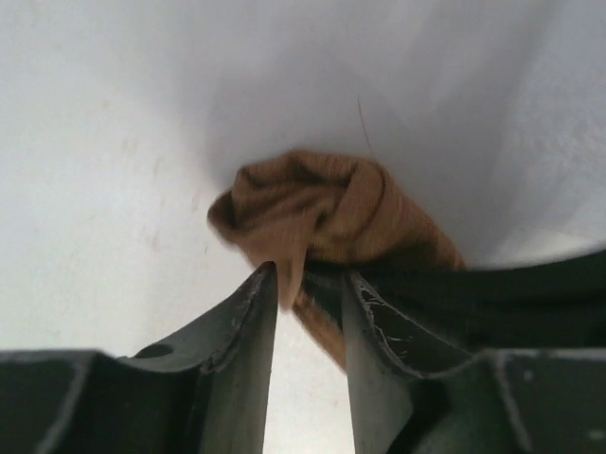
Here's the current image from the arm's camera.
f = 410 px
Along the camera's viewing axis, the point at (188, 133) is 0.151 m out.
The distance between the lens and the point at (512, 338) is 0.112 m.
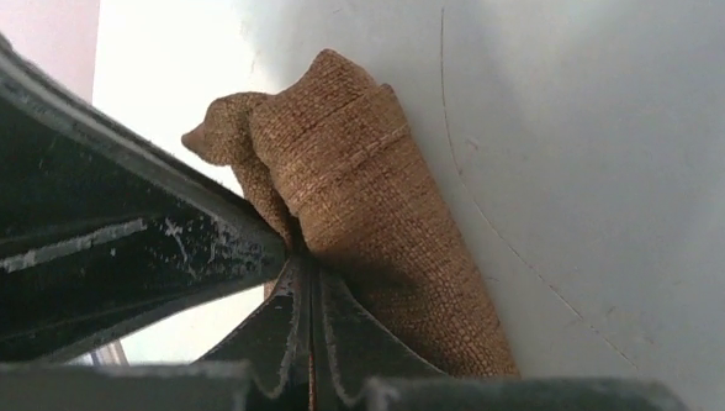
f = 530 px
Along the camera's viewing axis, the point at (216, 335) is 0.232 m out.
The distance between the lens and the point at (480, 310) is 0.107 m.
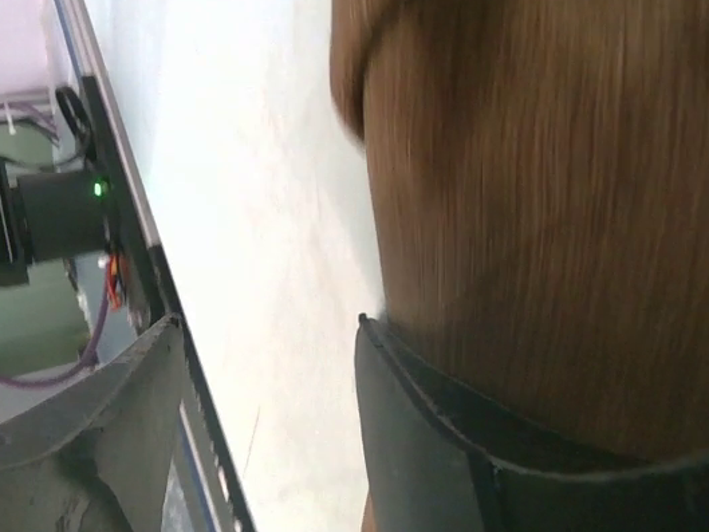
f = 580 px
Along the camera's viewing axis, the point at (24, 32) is 0.589 m out.
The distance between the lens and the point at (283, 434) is 0.226 m.
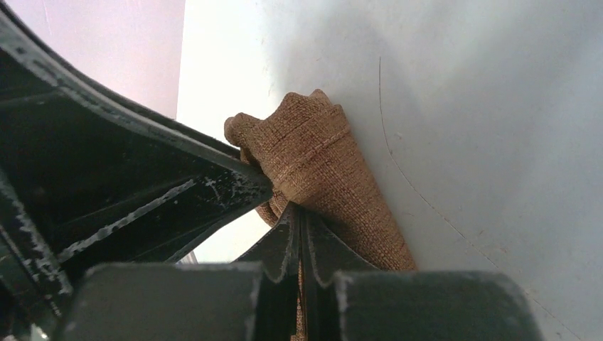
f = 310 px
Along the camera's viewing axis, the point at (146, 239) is 0.105 m out.
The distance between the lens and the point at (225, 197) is 0.120 m.
